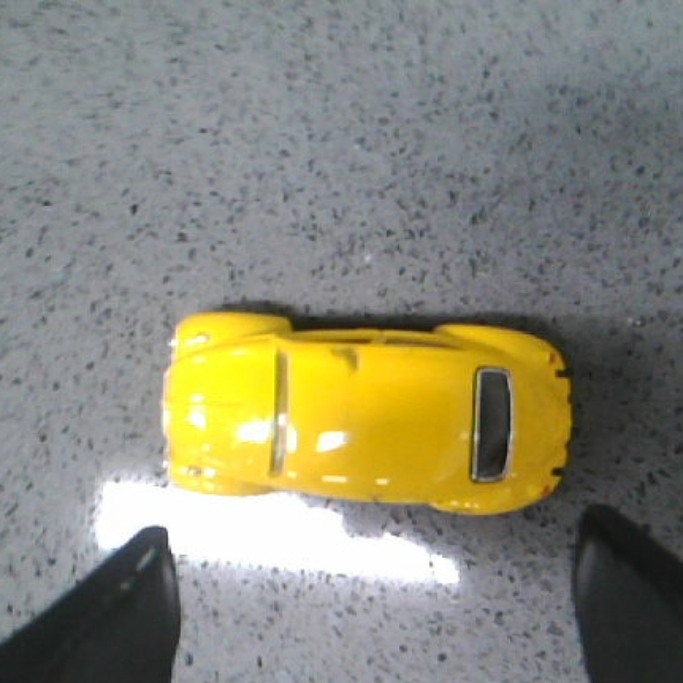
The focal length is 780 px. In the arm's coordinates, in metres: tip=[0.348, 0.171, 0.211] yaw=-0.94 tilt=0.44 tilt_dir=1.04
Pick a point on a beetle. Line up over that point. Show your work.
Beetle: at (366, 433)
Going straight down, the gripper lands at: (441, 509)
Error right in the picture ≈ -0.016 m
Error up in the picture ≈ 0.018 m
Picture right, in the arm's axes = (cos(yaw), sin(yaw)) = (cos(-0.94), sin(-0.94)) = (0.590, -0.808)
Picture up, in the arm's axes = (-sin(yaw), cos(yaw)) = (0.808, 0.590)
Move = error right × picture right + error up × picture up = -0.016 × (0.590, -0.808) + 0.018 × (0.808, 0.590) = (0.005, 0.024) m
New position = tip + move = (0.348, 0.171) + (0.005, 0.024) = (0.353, 0.195) m
Distance to move = √(0.005² + 0.024²) = 0.025 m
Lined up before the move (within 0.02 m)? 0.025 ≥ 0.02, so no
